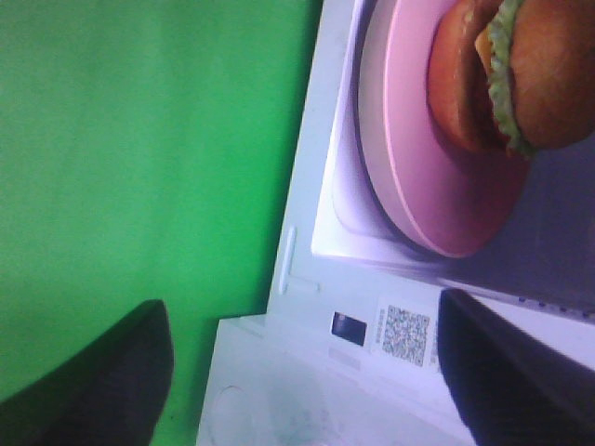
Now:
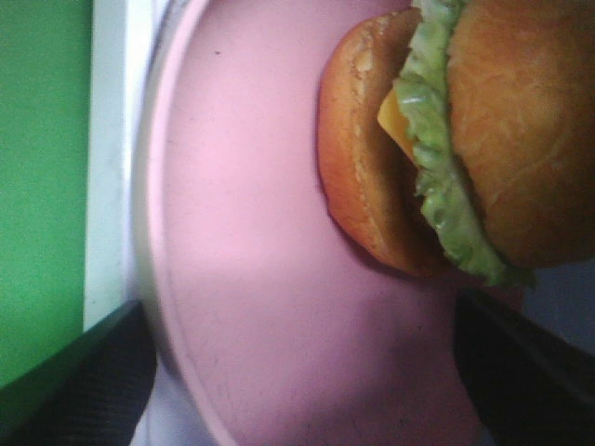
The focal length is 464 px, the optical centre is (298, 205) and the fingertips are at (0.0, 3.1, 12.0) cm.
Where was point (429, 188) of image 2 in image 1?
[493, 81]
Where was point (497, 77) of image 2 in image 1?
[538, 29]
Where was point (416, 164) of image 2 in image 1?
[489, 70]
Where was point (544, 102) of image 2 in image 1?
[557, 44]
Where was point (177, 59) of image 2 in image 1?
out of view
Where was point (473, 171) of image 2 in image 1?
[517, 75]
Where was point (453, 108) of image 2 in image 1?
[513, 43]
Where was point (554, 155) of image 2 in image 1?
[557, 72]
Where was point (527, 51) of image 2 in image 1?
[554, 19]
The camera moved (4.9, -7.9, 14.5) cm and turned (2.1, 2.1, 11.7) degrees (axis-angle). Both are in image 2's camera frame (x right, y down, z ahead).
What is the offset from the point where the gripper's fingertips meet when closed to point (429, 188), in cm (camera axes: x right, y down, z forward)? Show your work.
Match in image 1: (493, 81)
Lens distortion: small
Corrected for the turn = (493, 81) rotated by (-2.1, -2.1, -11.7) degrees = (445, 66)
Disparity in y = 66 - 188 = -122 px
Pixels from centre = 66 - 205 = -139 px
Depth = (focal length × move down - pixels from centre × move ahead) / disparity = (464 × (-7.9) - (-139) × 14.5) / (-122) = (-3665.6 - (-2015.5)) / (-122) = -1650.1 / (-122) = 13.5 cm
Right of the camera = (x - centre x) × depth / focal length = (429 - 298) × 13.5 / 464 = 3.8 cm
Down from the camera = (y - centre y) × depth / focal length = (188 - 205) × 13.5 / 464 = -0.5 cm
From the fingertips = (right, down, depth) - fingertips = (3.8, -0.5, 13.5) - (0.0, 3.1, 12.0) = (3.8, -3.6, 1.5) cm
Would closing now pinch that exact spot? no
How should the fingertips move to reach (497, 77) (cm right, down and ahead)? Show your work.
Match in image 1: (538, 29)
Lens distortion: small
Corrected for the turn = (538, 29) rotated by (-2.1, -2.1, -11.7) degrees = (476, 9)
Disparity in y = 9 - 77 = -68 px
Pixels from centre = 9 - 205 = -196 px
Depth = (focal length × move down - pixels from centre × move ahead) / disparity = (464 × (-7.9) - (-196) × 14.5) / (-68) = (-3665.6 - (-2842)) / (-68) = -823.6 / (-68) = 12.1 cm
Right of the camera = (x - centre x) × depth / focal length = (497 - 298) × 12.1 / 464 = 5.2 cm
Down from the camera = (y - centre y) × depth / focal length = (77 - 205) × 12.1 / 464 = -3.3 cm
From the fingertips = (right, down, depth) - fingertips = (5.2, -3.3, 12.1) - (0.0, 3.1, 12.0) = (5.2, -6.4, 0.1) cm
Would closing now pinch that exact spot? no
